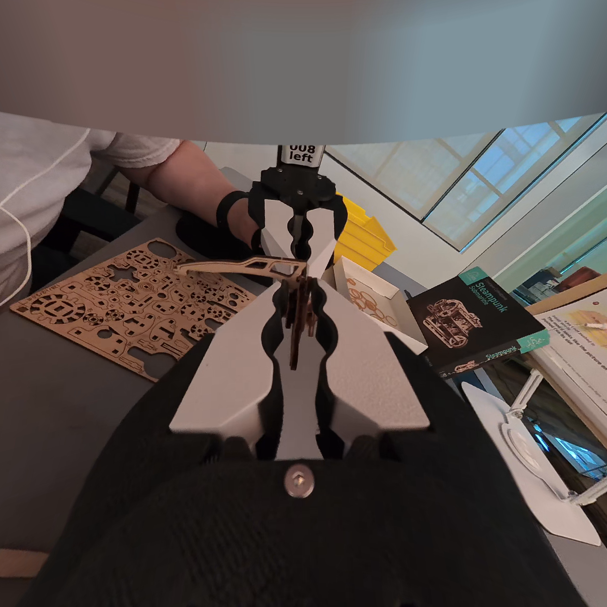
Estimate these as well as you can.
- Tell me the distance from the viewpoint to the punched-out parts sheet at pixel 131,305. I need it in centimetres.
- Approximately 23.1 cm.
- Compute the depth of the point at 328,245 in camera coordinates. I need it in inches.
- Approximately 8.0 in.
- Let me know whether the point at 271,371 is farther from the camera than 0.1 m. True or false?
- False.
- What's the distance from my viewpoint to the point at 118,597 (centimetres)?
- Approximately 3.8 cm.
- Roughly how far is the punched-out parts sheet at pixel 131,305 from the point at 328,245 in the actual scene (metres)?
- Approximately 0.184 m.
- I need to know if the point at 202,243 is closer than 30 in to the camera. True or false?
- True.
